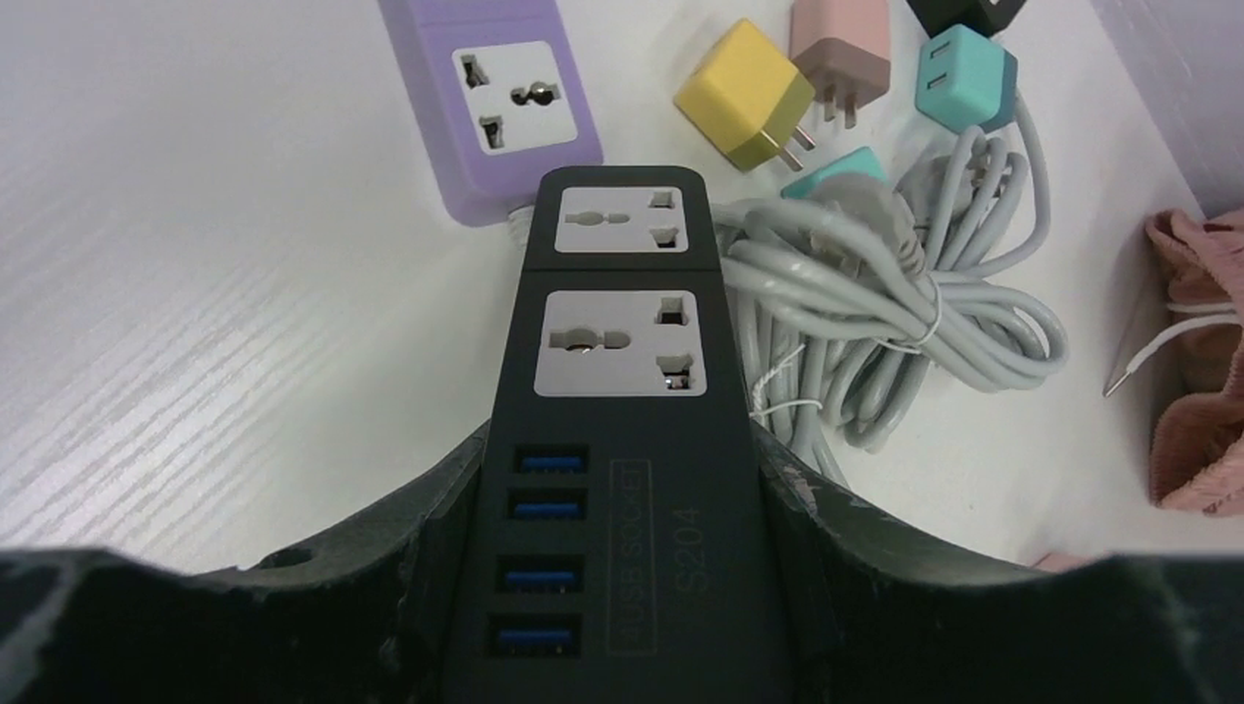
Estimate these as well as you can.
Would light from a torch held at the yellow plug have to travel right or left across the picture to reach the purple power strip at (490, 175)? left
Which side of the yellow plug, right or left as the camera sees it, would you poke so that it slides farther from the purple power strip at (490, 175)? left
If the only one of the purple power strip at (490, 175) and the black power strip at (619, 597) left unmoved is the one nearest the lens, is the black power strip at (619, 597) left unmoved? yes
